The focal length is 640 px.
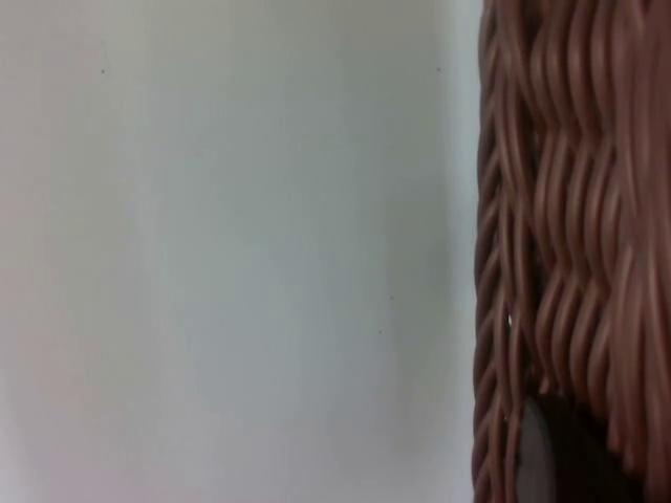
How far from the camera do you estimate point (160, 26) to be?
24.2 cm

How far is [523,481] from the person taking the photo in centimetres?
11.3

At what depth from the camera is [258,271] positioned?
275 mm

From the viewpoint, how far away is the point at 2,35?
216 mm

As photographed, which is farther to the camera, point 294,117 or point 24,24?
point 294,117

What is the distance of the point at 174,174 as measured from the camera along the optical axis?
251 millimetres

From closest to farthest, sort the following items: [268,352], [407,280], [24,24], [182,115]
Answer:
[24,24]
[182,115]
[268,352]
[407,280]

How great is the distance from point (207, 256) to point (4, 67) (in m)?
0.097

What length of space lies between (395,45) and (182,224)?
0.423 ft

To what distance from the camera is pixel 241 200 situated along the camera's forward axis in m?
0.267

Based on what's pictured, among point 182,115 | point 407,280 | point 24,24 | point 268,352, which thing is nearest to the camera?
point 24,24

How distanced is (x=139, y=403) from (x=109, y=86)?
122 mm

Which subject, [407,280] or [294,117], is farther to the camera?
[407,280]

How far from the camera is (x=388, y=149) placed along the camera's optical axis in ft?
0.990

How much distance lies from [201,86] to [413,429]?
0.642 feet

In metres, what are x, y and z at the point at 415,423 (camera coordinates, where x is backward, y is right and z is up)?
(-0.331, 0.039, -0.083)

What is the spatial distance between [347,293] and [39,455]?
141 millimetres

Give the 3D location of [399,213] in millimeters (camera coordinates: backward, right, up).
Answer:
(-310, 29, 24)

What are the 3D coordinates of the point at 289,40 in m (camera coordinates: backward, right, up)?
(-0.269, -0.021, 0.093)

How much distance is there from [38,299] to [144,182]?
5.7 centimetres

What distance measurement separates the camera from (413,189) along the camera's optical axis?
31.2 centimetres

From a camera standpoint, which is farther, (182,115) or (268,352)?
(268,352)

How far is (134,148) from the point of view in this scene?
0.796 feet
